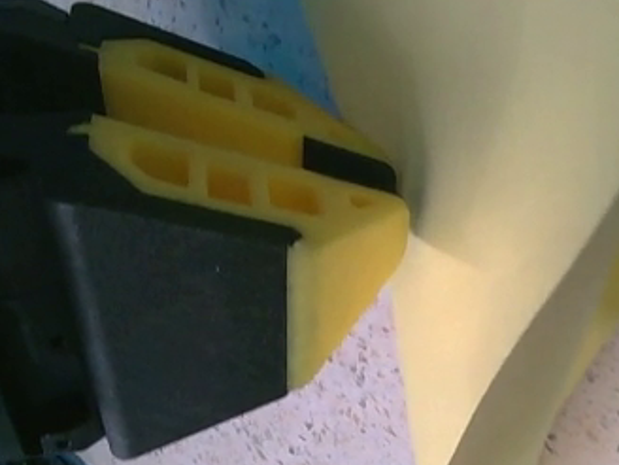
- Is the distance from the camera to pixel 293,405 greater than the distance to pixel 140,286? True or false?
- true
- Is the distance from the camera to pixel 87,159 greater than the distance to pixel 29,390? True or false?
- false
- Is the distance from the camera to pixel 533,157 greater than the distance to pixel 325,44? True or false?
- false
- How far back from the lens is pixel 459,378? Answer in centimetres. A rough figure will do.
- 16 centimeters
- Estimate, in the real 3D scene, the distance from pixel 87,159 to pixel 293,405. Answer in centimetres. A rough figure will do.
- 13 centimeters
